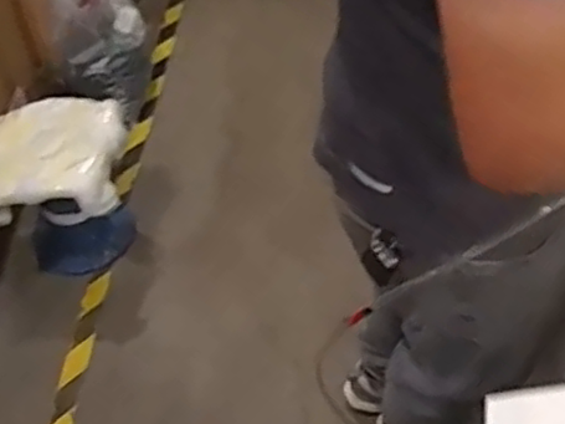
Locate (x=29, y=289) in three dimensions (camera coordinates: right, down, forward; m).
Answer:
(-0.558, 0.170, 1.762)

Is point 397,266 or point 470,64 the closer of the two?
point 470,64

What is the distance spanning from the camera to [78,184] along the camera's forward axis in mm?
1585

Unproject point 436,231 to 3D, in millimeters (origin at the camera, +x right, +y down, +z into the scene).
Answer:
(144, 19, 768)

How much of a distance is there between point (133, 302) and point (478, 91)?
4.435 feet

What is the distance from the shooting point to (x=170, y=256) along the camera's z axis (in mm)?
1767

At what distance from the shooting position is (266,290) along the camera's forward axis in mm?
1684

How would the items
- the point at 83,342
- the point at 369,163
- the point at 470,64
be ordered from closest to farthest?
the point at 470,64 < the point at 369,163 < the point at 83,342

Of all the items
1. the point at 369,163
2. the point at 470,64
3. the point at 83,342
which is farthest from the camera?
the point at 83,342

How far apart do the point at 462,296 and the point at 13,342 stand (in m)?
1.250

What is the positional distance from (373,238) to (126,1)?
5.168ft

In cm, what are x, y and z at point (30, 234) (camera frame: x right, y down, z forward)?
(-58.3, 5.2, 185.1)

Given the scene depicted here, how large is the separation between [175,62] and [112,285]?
0.903 m

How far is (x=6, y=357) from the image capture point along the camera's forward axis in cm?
178.3

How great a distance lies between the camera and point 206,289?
5.648 feet

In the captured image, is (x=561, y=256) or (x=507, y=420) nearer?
(x=507, y=420)

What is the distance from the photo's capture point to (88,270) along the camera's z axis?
180.0 centimetres

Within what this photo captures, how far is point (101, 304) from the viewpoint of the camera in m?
1.755

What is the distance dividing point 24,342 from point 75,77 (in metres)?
0.682

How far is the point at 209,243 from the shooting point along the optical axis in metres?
1.743

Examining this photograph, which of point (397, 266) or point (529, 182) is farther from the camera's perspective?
point (397, 266)

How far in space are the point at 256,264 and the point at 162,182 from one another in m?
0.481

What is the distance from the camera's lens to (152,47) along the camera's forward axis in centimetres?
234.8
